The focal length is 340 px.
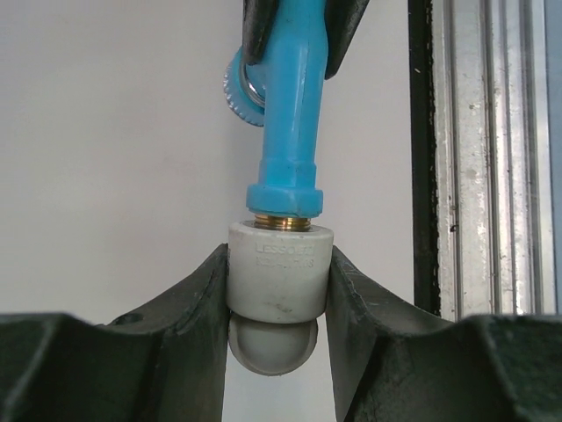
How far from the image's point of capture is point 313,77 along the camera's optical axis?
0.113 m

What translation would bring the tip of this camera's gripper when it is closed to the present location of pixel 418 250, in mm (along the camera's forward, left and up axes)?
(173, -130, -18)

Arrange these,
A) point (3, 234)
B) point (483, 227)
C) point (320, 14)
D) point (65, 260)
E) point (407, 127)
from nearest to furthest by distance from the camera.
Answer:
1. point (320, 14)
2. point (483, 227)
3. point (407, 127)
4. point (65, 260)
5. point (3, 234)

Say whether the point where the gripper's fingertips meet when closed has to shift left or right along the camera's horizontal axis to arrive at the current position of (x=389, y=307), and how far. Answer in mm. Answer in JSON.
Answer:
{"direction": "right", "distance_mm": 28}

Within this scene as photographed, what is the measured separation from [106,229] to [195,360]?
41.8cm

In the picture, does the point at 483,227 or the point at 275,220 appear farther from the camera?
the point at 483,227

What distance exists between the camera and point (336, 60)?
12.0 centimetres

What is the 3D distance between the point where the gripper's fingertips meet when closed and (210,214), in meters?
0.260

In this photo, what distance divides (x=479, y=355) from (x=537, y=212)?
315 mm

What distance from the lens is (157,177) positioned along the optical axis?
0.423 metres

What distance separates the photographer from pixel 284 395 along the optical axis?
35.6cm

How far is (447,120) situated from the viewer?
1.034ft

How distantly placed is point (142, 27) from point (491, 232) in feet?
1.547

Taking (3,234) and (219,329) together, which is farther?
(3,234)

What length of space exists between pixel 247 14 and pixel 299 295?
94 millimetres

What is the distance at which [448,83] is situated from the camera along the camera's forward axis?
317 mm

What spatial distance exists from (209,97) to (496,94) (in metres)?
0.297

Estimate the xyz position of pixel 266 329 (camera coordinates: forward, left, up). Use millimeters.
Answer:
(112, 6, -39)

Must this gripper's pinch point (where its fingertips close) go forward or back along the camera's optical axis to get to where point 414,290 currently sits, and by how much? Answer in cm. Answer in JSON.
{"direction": "forward", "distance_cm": 17.0}

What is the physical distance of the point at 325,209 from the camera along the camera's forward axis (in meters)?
0.351

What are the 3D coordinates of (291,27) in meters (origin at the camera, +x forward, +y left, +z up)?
(0.110, -0.003, 0.059)

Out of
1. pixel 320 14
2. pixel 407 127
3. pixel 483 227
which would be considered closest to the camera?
pixel 320 14

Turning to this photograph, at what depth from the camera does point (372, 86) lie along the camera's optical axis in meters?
0.340

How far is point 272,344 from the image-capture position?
0.113 m

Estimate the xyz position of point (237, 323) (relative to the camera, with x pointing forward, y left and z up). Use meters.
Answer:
(0.117, 0.016, -0.038)

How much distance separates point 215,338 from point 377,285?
5.5cm

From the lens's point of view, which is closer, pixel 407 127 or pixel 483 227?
pixel 483 227
